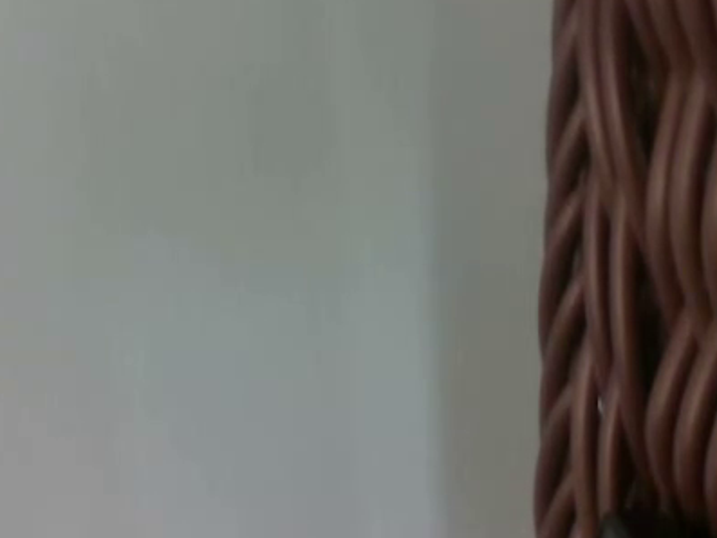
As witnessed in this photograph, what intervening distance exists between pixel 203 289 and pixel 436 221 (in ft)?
0.18

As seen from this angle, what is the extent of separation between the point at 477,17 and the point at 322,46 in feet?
0.12

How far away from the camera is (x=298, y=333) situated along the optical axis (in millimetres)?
235

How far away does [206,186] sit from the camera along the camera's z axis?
22.2 centimetres

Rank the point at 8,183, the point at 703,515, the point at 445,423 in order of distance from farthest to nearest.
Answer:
1. the point at 445,423
2. the point at 8,183
3. the point at 703,515

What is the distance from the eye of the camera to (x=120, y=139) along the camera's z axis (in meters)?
0.21

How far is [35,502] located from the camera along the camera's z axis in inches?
8.51

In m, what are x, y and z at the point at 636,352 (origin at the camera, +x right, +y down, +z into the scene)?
(0.035, 0.011, 0.145)

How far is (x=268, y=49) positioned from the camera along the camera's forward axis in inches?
8.73

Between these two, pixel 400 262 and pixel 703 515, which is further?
pixel 400 262

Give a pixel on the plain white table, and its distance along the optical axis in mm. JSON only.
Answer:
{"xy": [118, 284], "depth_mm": 218}

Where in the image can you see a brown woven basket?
(685, 246)

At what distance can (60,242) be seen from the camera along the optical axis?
21.1 cm

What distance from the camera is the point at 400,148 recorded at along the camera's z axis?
0.780 feet

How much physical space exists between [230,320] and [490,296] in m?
0.06

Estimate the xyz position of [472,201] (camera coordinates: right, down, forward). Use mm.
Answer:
(25, -15, 247)

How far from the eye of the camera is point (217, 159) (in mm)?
222

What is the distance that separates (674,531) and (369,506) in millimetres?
122
